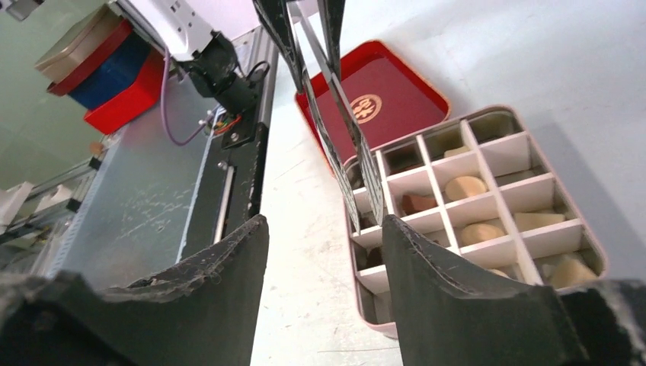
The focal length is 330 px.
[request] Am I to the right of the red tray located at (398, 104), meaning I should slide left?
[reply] No
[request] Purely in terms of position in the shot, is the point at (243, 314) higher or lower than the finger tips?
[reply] The point at (243, 314) is lower in the shot.
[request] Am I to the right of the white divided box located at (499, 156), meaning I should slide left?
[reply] No
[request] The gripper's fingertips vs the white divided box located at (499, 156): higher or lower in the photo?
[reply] In the photo, the gripper's fingertips appear lower than the white divided box located at (499, 156).
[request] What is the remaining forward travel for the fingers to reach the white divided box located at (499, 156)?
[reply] About 13.7 cm.
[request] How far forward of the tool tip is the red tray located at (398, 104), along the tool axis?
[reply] I'd say 29.1 cm.
